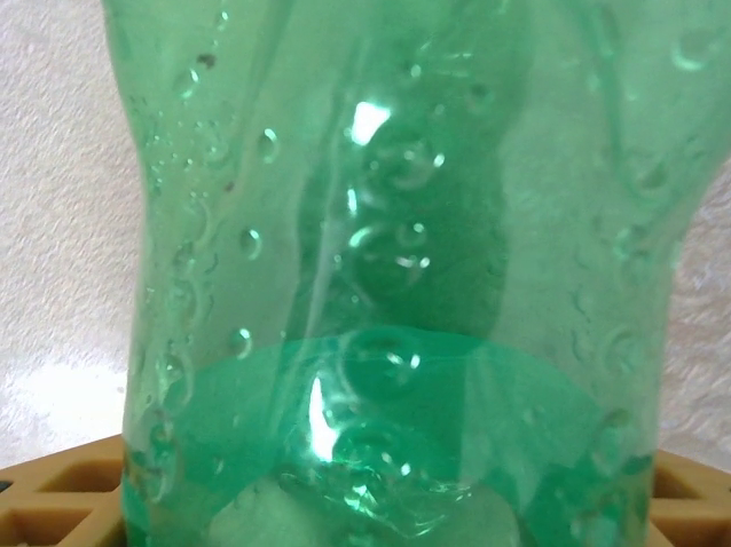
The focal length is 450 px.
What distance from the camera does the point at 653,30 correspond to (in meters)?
0.08

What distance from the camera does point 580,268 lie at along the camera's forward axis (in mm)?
85

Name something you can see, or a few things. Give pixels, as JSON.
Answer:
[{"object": "green bottle", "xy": [388, 228]}]

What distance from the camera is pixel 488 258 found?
0.264ft

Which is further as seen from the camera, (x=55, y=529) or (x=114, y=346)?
(x=114, y=346)

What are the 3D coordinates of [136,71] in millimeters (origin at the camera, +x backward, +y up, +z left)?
(-82, 37, 42)

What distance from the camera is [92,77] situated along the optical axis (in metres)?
0.08

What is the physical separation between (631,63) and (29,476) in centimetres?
11.8

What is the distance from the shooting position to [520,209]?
0.266ft

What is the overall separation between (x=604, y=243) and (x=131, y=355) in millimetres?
96

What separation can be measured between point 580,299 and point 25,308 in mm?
111

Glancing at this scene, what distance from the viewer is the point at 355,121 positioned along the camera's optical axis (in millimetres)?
73

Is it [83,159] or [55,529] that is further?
[83,159]

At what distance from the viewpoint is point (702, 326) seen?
8.9 centimetres

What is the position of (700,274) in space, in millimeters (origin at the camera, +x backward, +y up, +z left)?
(-87, 0, -65)

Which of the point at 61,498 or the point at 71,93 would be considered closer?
the point at 61,498

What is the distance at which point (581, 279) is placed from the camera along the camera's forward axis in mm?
85
